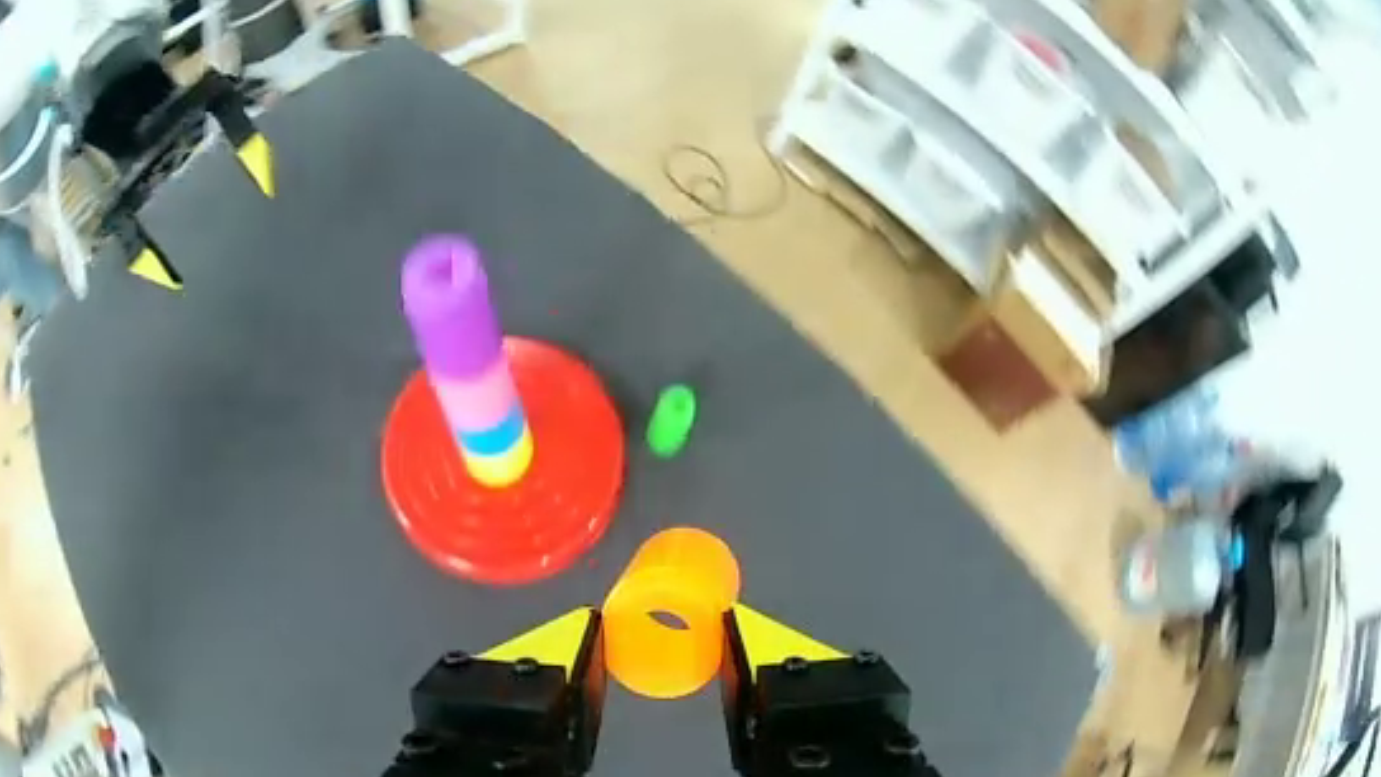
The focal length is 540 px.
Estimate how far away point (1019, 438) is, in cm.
135.8
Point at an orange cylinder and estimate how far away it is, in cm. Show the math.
Position in the image: (666, 592)
Endpoints: (605, 613), (727, 613)
Size in pixels = 727 - 605 = 122 px
Physical size ≈ 2.6 cm
Distance from the camera = focal length × physical size / size in pixels = 540 × 2.6 / 122 = 11.5 cm
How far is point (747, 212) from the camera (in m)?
1.431
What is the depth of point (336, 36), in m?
1.447
